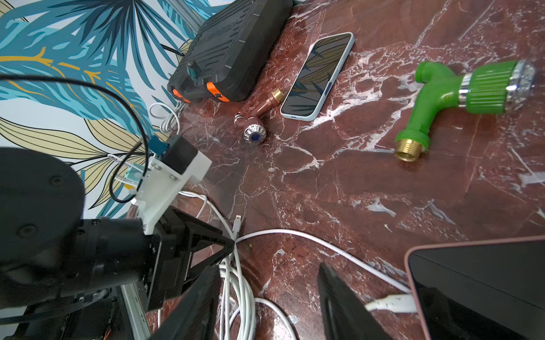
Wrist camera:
What's the distance between the gripper's fingertips and the black tool case at pixel (231, 44)? Measure in metres. A rough figure will do. Tell me briefly.
That's about 0.44 m.

Horizontally speaking, is the phone at pixel (330, 50) right of the tool tip?
Yes

Going 0.4 m along the direction the fingers point: short of the phone at pixel (330, 50) still?
No

Estimate the vertical offset, in the gripper frame, from the end-effector axis to the phone at pixel (330, 50). Measure in metres. A rough figure will do. Tell me briefly.
Offset is 0.11 m up.

